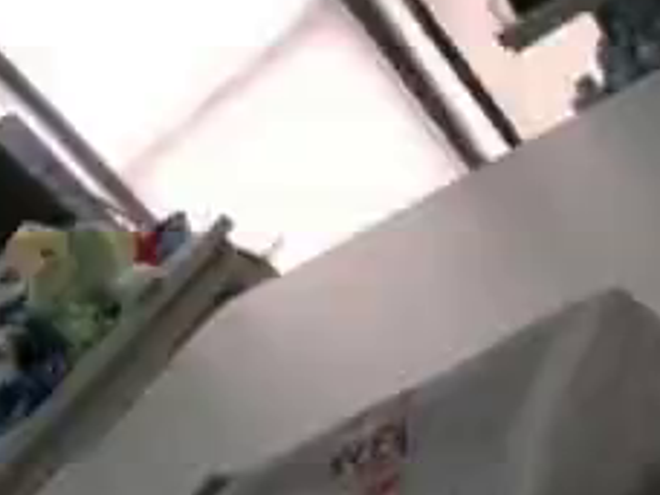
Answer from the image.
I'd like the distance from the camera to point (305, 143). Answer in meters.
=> Point (305, 143) sits about 2.721 m away.
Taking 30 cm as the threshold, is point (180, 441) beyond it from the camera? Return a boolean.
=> True
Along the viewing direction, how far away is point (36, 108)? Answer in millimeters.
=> Roughly 3244 mm.
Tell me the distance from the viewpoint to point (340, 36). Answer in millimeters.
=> The camera is 2442 mm from point (340, 36).
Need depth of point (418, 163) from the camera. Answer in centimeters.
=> 255.6 cm, roughly.
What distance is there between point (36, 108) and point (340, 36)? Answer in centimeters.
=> It's about 121.6 cm.
